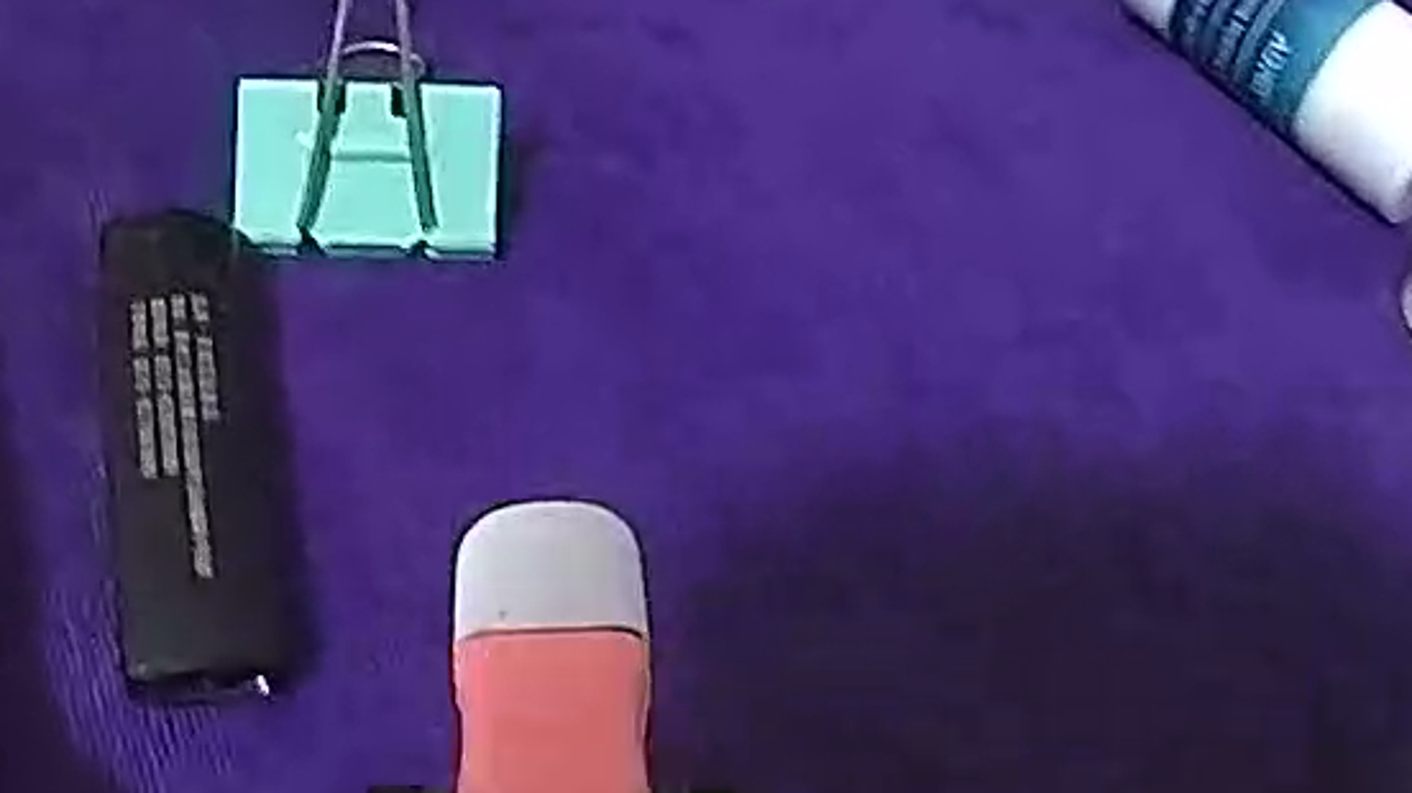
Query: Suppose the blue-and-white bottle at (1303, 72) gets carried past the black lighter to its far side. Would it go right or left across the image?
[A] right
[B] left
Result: [B] left
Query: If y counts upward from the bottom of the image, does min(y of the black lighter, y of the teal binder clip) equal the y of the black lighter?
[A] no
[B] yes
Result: [B] yes
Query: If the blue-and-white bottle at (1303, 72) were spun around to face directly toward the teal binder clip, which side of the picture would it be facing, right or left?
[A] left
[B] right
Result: [A] left
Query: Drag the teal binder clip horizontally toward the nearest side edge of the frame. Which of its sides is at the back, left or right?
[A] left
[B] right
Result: [B] right
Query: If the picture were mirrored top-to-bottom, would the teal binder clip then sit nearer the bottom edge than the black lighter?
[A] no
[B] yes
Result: [B] yes
